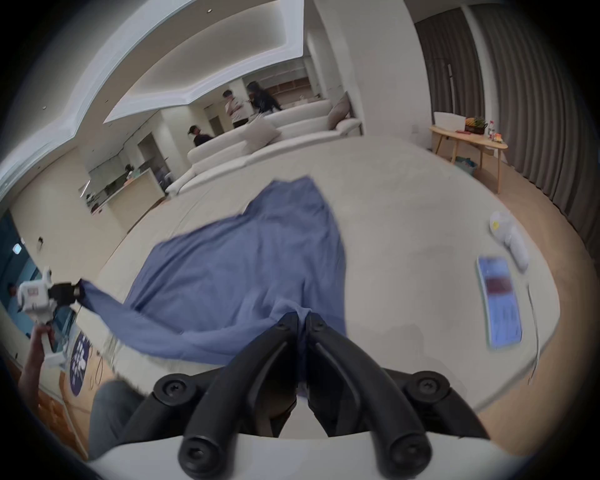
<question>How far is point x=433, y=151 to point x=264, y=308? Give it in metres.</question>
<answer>Straight line: 2.23 metres.</answer>
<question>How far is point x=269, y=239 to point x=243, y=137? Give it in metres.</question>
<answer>Straight line: 2.23 metres.</answer>
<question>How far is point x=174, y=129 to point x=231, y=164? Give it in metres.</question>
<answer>Straight line: 3.82 metres.</answer>
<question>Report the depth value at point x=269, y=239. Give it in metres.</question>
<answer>That's 0.38 metres.</answer>
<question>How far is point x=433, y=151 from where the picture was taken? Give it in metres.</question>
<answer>It's roughly 1.44 metres from the lens.</answer>
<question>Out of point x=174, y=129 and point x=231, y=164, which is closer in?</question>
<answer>Point x=231, y=164 is closest.</answer>
